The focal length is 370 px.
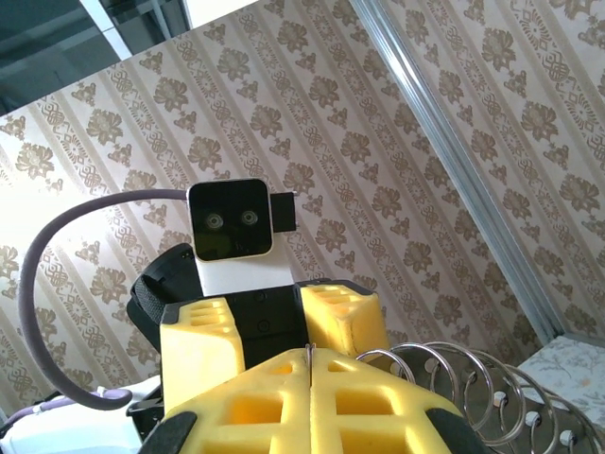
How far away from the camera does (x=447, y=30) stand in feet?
2.181

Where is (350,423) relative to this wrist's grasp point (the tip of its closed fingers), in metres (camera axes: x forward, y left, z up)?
(-0.033, -0.006, 0.004)

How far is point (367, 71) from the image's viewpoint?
807 mm

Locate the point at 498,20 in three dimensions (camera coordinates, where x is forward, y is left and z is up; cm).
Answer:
(56.8, -30.1, 32.1)

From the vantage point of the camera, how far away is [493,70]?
0.623m

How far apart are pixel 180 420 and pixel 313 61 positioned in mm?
826

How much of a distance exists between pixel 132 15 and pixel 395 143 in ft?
9.179

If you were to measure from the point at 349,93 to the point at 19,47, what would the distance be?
285.3cm

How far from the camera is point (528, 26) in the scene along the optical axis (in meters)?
0.531

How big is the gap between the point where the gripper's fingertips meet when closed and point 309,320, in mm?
79

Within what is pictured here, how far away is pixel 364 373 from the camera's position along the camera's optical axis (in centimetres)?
7.6

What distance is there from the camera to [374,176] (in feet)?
2.617

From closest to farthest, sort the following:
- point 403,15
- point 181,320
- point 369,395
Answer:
point 369,395 < point 181,320 < point 403,15

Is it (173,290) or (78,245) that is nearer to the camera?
(173,290)

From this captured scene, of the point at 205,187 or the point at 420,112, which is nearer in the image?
the point at 205,187

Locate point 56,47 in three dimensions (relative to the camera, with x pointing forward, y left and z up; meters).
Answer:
(2.602, 1.776, 1.275)

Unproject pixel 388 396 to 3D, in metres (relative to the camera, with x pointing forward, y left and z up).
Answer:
(0.069, -0.016, -0.032)

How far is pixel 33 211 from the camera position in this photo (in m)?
0.685

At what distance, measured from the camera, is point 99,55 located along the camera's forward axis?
8.806 ft

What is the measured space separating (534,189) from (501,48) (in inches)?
10.30

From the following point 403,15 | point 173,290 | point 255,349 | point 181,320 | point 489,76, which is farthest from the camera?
point 403,15

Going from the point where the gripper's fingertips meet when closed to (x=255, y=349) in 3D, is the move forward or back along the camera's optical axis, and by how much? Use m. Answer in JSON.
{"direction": "forward", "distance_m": 0.090}

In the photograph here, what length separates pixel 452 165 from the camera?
80.6cm

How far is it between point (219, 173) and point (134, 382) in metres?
0.435

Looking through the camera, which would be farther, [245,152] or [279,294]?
[245,152]

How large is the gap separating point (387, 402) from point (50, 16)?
11.025 feet

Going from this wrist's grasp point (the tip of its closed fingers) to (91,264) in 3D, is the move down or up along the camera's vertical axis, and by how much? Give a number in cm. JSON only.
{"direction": "down", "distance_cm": 3.6}
